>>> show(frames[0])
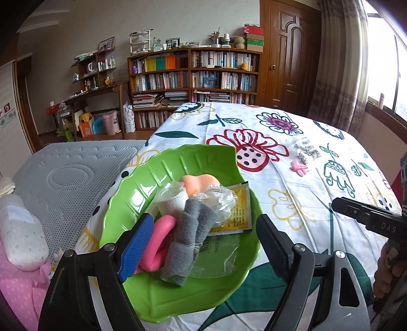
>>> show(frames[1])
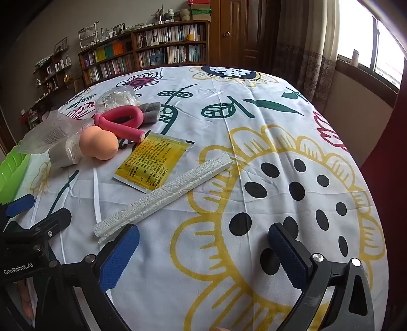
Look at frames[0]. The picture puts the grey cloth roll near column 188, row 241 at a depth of 0.129 m.
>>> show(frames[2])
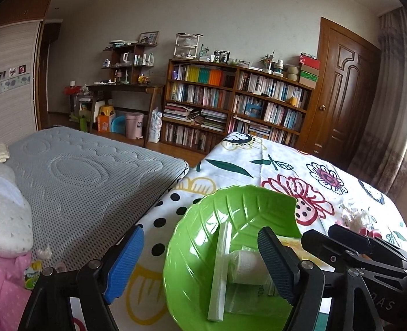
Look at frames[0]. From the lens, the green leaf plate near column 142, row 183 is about 0.208 m away.
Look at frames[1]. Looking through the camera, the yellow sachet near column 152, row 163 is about 0.148 m away.
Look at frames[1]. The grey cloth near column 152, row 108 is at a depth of 0.191 m.
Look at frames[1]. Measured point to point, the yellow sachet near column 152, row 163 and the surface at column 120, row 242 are 0.087 m apart.
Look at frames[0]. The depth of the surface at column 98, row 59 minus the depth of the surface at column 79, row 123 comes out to -0.531 m.
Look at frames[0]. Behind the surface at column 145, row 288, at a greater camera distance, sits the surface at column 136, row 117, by 1.846 m.
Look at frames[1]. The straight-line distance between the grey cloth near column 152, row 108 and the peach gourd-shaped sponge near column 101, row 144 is 0.090 m.
